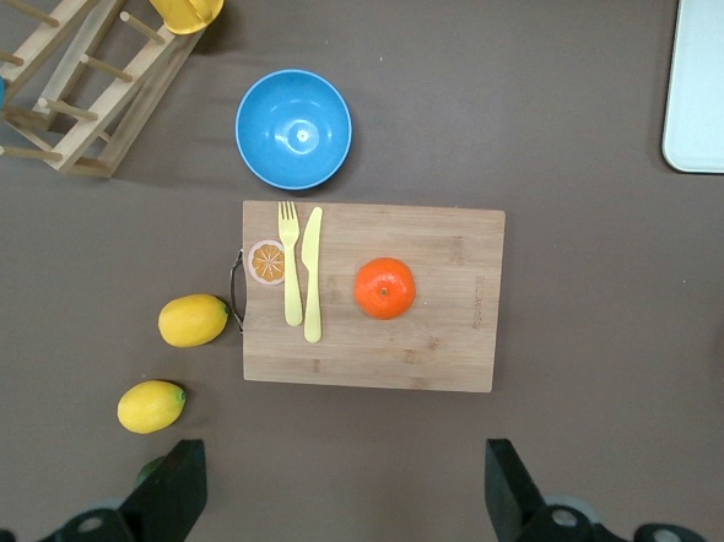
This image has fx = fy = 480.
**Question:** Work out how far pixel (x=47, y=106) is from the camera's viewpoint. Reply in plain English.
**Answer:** From where the picture was taken, pixel (x=47, y=106) is about 47.9 cm away.

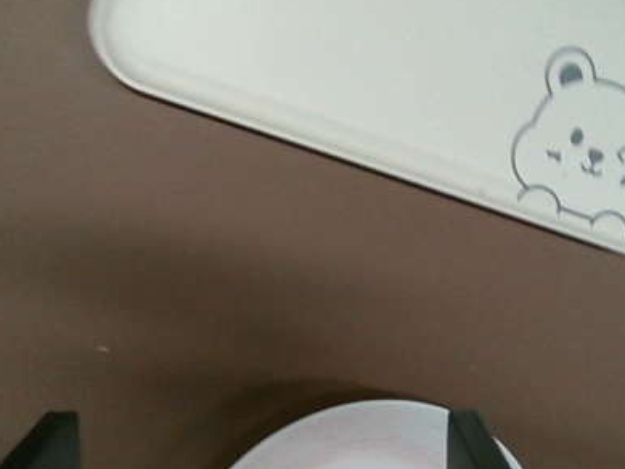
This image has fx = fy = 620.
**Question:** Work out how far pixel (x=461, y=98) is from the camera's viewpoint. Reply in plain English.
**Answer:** From where the picture was taken, pixel (x=461, y=98) is about 35.9 cm away.

